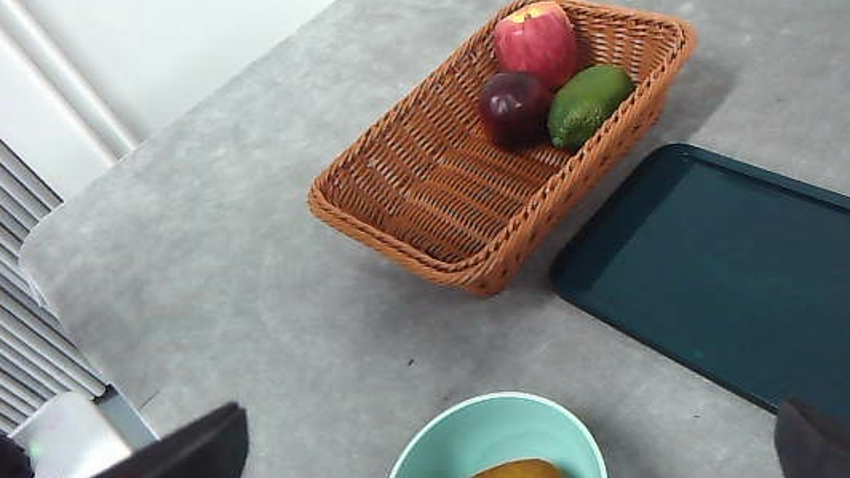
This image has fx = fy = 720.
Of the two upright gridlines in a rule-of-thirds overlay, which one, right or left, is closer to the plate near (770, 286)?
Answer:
Right
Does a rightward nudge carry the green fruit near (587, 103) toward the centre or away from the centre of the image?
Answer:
Away from the centre
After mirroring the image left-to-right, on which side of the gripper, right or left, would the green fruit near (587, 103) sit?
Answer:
Left
